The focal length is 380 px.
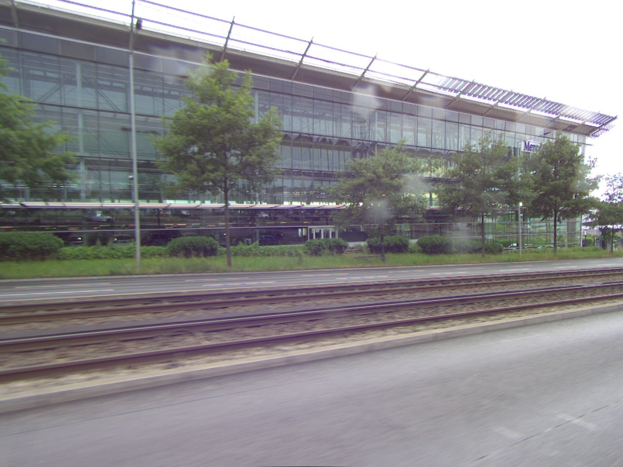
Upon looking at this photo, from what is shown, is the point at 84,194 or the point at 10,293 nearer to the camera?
the point at 10,293

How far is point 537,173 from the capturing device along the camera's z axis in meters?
40.1

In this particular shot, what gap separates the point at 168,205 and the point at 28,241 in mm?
12399

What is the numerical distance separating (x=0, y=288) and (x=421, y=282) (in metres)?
14.2

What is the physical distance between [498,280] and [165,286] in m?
11.8

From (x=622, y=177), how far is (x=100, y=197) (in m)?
57.0

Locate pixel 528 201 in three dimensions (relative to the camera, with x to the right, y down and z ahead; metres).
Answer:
(21.99, -3.16, 39.21)

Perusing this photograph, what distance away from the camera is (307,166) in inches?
1603

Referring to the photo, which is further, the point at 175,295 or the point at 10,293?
the point at 10,293

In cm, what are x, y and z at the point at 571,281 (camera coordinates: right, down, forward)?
(948, 170, 1410)

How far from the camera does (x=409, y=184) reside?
26123 millimetres

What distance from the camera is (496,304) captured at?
8391 mm

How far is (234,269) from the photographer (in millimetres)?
21649

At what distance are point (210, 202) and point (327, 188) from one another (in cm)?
1168

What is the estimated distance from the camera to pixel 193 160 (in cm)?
1928

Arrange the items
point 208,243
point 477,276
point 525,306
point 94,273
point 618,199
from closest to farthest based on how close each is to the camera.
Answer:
point 525,306, point 477,276, point 94,273, point 208,243, point 618,199

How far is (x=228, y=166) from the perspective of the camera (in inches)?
828

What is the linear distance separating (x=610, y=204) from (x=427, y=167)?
32952mm

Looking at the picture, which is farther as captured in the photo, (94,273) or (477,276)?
(94,273)

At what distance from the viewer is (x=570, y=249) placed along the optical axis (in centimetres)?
4534

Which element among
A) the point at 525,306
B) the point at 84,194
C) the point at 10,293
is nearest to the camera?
the point at 525,306

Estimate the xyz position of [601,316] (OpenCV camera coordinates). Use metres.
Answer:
(5.62, 1.55, 7.49)

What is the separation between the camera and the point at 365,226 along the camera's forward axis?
28.7 m
